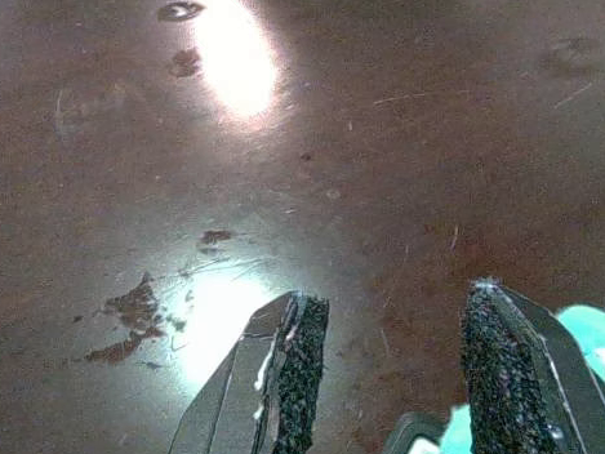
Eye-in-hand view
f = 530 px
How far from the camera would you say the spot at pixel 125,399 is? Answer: 7.4 inches
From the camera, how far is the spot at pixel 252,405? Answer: 2.9 inches
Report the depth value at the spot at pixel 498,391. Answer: 3.2 inches
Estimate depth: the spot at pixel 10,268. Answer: 8.9 inches
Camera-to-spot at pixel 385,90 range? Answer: 11.1 inches
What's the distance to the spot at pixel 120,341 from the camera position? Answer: 8.0 inches
